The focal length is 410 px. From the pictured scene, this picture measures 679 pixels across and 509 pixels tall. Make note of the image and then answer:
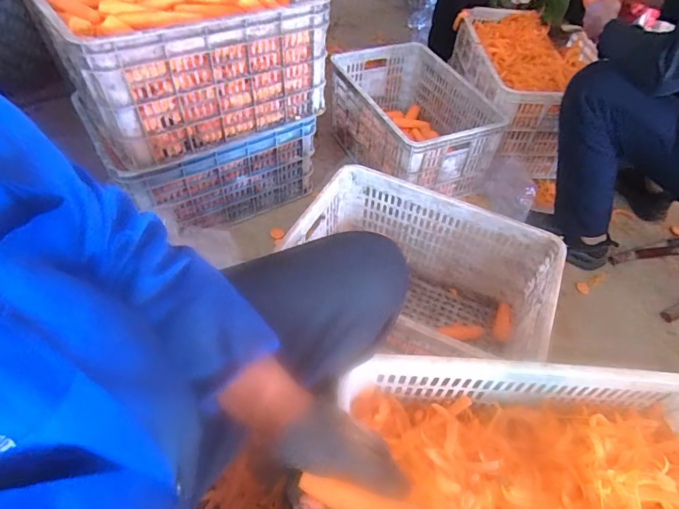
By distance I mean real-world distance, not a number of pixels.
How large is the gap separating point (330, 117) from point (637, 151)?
96.5 centimetres

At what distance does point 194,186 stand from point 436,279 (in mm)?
672

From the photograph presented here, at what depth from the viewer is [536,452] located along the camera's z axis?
0.603 meters

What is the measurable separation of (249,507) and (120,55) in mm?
848

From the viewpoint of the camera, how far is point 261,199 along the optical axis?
123.2 centimetres

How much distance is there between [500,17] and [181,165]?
1379 mm

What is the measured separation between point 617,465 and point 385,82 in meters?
1.391

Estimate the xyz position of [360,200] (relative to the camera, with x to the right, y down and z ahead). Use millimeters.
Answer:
(54, -134, 1033)

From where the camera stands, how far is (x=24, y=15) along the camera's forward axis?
1468 mm

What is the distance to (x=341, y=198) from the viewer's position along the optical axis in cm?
101.3

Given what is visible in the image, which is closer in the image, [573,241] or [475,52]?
[573,241]

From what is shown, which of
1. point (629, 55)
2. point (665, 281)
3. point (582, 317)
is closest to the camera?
point (629, 55)

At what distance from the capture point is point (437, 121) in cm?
149.5

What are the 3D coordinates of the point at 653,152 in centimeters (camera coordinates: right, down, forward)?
(72.0, -23.4, 89.8)

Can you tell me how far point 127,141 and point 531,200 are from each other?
40.64 inches

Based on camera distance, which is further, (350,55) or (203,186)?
(350,55)

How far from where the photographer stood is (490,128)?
1.163m

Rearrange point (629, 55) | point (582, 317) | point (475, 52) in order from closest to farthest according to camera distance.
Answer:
point (629, 55), point (582, 317), point (475, 52)

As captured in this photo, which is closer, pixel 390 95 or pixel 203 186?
pixel 203 186

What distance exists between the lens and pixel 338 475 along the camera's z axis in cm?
32.5

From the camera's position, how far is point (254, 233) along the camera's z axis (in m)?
1.266

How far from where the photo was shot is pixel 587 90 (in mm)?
927

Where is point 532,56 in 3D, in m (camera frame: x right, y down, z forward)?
(0.675, -0.689, 1.411)
